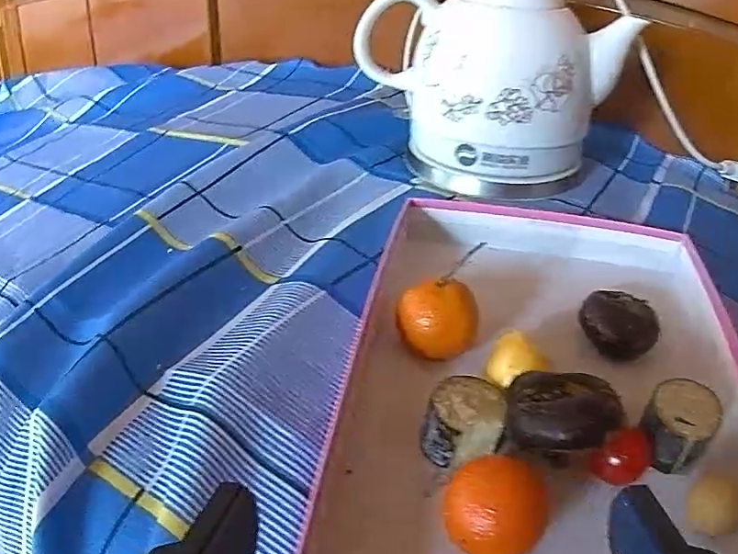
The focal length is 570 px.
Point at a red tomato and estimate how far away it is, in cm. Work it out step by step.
Location: (621, 457)
Edges: (602, 479), (644, 432)
Span in pixels = sqrt((644 - 602)^2 + (479 - 432)^2) = 63 px
True span: about 2.6 cm
Depth = focal length * true span / span in pixels = 570 * 2.6 / 63 = 23.5 cm
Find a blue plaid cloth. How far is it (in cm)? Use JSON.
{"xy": [112, 288], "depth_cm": 31.3}
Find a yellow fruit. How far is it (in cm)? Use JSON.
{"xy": [515, 357], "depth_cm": 24.5}
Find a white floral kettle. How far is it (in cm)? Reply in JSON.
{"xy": [505, 84], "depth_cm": 37.3}
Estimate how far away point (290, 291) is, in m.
0.31
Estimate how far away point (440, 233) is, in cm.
36.1
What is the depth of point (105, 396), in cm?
23.8
